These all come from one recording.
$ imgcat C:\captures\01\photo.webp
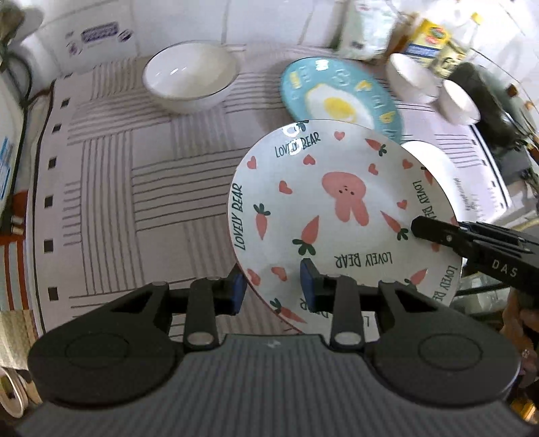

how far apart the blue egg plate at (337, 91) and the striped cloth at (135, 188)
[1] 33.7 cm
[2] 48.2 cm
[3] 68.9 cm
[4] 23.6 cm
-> [1] 33.7 cm
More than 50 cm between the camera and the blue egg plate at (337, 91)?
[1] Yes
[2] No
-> [2] No
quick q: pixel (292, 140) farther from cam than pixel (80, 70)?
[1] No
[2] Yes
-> [1] No
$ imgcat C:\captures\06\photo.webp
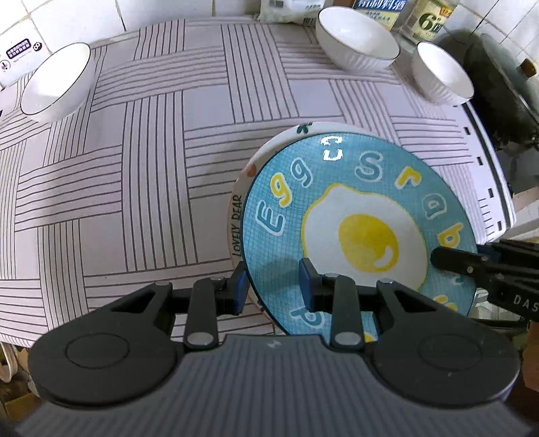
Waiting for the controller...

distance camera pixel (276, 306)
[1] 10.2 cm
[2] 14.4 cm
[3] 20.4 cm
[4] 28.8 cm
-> [2] 14.4 cm
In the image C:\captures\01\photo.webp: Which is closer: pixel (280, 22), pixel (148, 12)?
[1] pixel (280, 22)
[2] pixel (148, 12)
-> [2] pixel (148, 12)
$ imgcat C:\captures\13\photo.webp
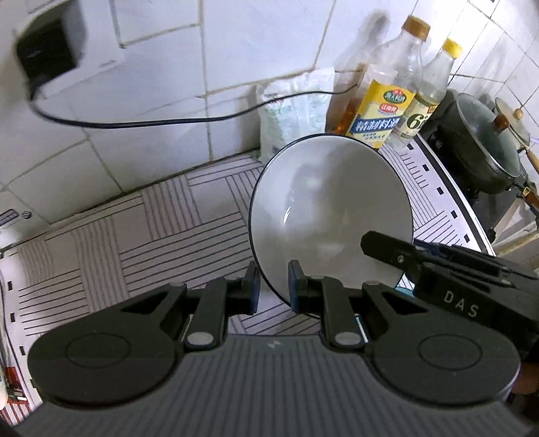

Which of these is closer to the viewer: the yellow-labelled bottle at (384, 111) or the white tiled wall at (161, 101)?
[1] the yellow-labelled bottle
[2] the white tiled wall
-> [2] the white tiled wall
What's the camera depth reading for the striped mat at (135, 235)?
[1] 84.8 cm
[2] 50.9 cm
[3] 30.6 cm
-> [3] 30.6 cm
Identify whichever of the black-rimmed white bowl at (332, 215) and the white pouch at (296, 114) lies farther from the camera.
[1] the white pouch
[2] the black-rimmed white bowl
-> [1] the white pouch
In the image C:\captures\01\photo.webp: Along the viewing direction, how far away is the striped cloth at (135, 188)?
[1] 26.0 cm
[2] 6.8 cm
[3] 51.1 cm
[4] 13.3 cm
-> [1] 26.0 cm
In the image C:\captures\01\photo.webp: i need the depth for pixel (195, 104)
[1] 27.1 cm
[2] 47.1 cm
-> [1] 27.1 cm
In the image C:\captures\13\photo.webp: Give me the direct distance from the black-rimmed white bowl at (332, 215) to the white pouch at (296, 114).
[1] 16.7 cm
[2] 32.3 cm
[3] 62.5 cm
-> [1] 16.7 cm
